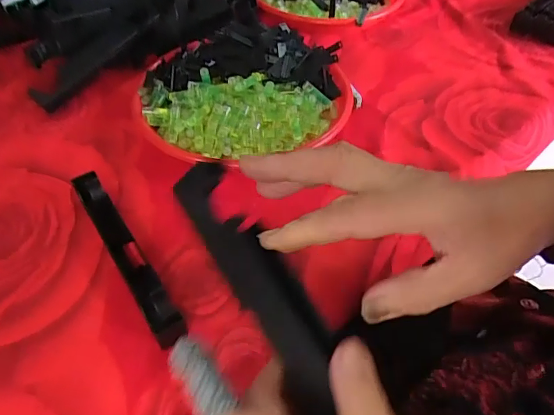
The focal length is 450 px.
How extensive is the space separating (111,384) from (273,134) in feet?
0.924

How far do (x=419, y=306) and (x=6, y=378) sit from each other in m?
0.317

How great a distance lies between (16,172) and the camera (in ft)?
1.570

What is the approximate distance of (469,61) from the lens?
64.8 cm

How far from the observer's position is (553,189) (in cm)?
26.8

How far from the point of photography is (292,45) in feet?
1.796

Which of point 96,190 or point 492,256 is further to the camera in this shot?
point 96,190

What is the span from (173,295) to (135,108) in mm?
252

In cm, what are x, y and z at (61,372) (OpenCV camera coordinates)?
(-16.9, 12.9, 35.2)

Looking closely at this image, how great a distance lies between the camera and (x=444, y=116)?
1.829 ft

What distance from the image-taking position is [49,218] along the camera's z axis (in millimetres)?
445

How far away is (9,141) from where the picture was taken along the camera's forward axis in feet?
1.703

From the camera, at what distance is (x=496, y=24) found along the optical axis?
0.752m

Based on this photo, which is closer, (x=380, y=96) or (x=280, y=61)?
(x=280, y=61)

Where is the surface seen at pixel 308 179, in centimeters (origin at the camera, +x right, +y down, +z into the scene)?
(1.7, -1.5, 24.4)

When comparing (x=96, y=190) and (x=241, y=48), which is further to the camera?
(x=241, y=48)

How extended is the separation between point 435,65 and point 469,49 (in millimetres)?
80

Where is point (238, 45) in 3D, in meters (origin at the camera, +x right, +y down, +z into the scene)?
(-0.046, -0.192, 0.529)

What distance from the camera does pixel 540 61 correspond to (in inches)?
25.64

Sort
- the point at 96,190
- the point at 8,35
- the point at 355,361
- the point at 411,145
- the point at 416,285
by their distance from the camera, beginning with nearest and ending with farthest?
the point at 355,361 < the point at 416,285 < the point at 96,190 < the point at 411,145 < the point at 8,35

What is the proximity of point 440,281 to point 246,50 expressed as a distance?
394mm

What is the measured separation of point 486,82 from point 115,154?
1.615ft

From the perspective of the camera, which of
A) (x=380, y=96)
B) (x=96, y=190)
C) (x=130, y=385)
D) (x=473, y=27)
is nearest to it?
(x=130, y=385)
